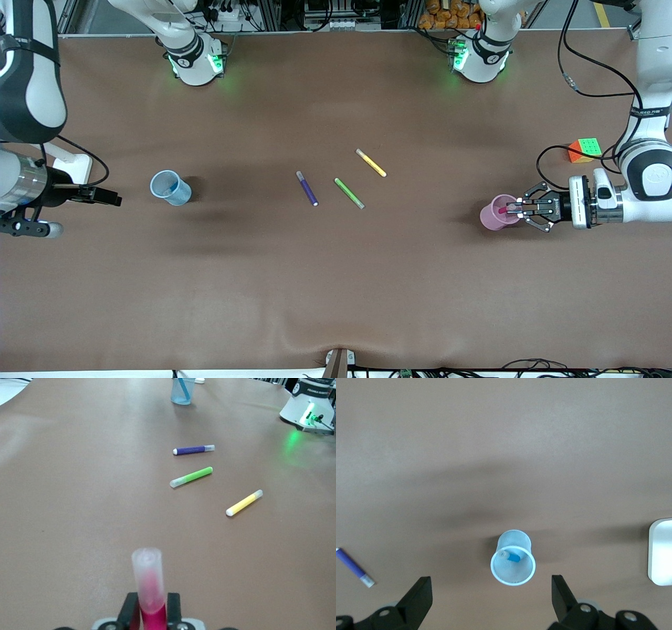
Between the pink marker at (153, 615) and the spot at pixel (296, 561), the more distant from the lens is the spot at pixel (296, 561).
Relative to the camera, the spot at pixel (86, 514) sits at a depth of 45.1cm.
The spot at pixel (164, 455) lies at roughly 67.0cm from the camera.
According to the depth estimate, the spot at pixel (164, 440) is 74.1cm from the camera.
